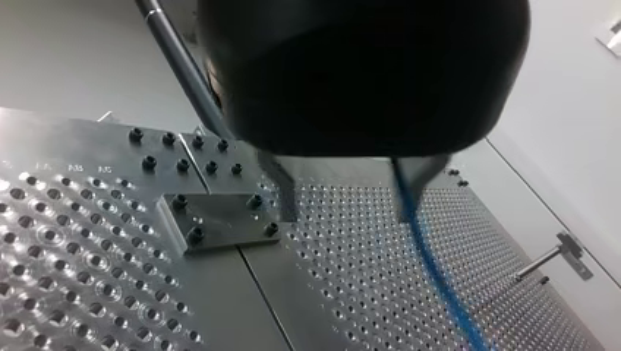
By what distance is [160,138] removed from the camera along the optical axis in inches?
14.75

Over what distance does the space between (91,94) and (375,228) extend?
1.071ft

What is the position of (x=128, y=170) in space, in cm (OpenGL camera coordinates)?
(-13.6, 1.4, -32.5)

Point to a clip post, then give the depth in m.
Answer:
(538,265), 0.734 m

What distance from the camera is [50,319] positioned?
0.222 meters

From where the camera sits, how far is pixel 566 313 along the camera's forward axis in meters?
0.801

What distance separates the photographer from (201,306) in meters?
0.287

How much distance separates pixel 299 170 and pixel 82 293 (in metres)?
0.289

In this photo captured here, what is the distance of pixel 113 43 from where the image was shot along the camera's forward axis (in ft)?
1.568

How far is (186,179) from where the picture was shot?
362mm

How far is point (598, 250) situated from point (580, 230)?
6.9 cm

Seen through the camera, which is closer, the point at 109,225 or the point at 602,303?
the point at 109,225

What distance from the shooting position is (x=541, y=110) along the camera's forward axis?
4.497 ft

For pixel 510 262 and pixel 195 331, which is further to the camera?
pixel 510 262

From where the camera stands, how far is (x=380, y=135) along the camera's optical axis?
0.086 m

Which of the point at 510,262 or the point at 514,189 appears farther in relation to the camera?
the point at 514,189

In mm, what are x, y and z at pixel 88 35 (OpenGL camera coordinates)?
(-227, 154, -448)

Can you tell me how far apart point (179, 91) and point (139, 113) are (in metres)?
0.111
